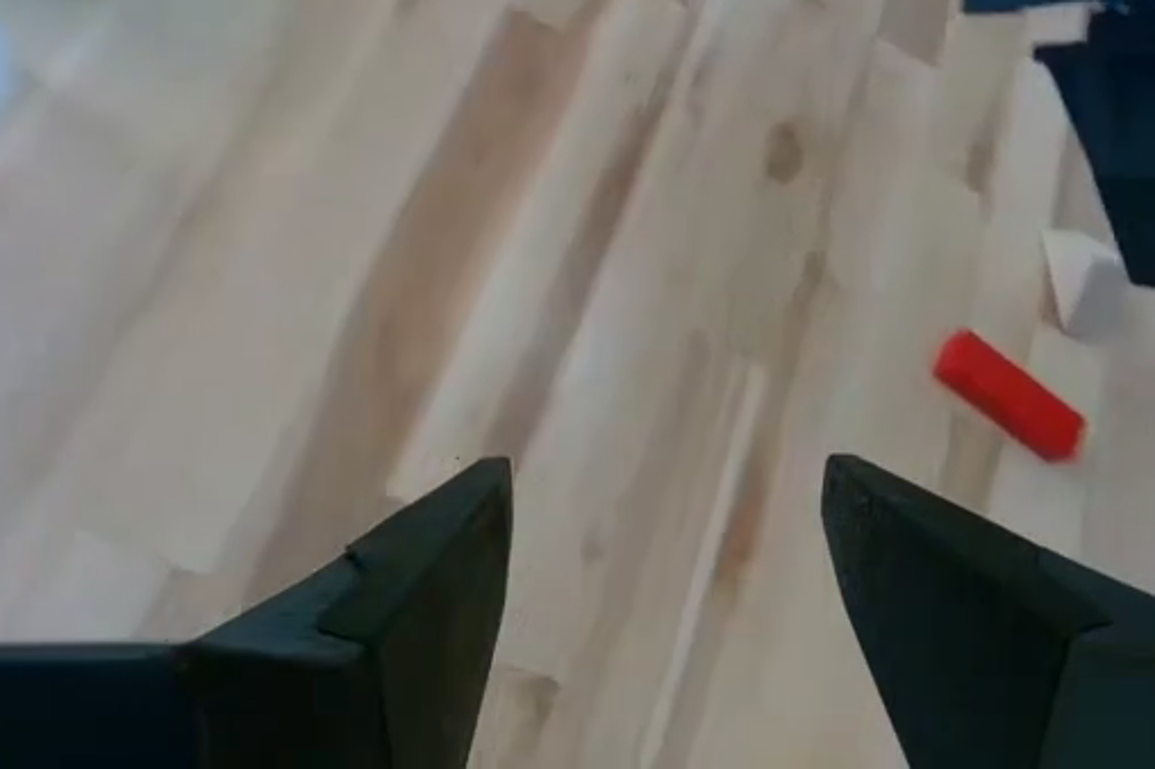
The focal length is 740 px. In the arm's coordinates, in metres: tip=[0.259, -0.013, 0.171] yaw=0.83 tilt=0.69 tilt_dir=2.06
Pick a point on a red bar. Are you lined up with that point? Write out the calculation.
Red bar: at (1006, 392)
Spot straight below the gripper: (513, 553)
Error right in the image ≈ 0.226 m
Error up in the image ≈ 0.074 m
Image right, in the arm's axes = (cos(yaw), sin(yaw)) = (cos(0.83), sin(0.83)) = (0.675, 0.738)
Image up, in the arm's axes = (-sin(yaw), cos(yaw)) = (-0.738, 0.675)
Move = error right × image right + error up × image up = 0.226 × (0.675, 0.738) + 0.074 × (-0.738, 0.675) = (0.098, 0.217) m
Target = tip + move = (0.259, -0.013) + (0.098, 0.217) = (0.357, 0.204) m
Distance to move = √(0.098² + 0.217²) = 0.238 m
Lined up (within 0.02 m)? 0.238 ≥ 0.02, so no
